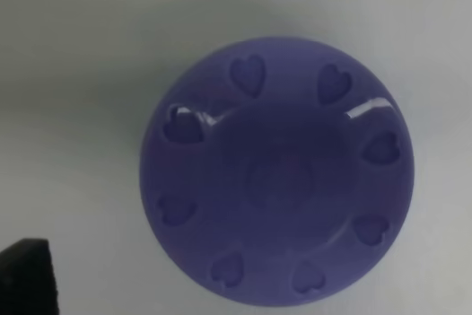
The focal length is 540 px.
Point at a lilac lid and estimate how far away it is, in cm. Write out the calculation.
Position in the image: (276, 159)
Edges: (141, 171), (413, 171)
Apparent size = 413 − 141 = 272 px
True size ≈ 7.5 cm
Depth = focal length × true size / apparent size = 540 × 7.5 / 272 = 14.9 cm
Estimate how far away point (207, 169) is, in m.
0.147
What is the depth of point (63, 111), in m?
0.197
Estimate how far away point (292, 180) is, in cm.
14.8
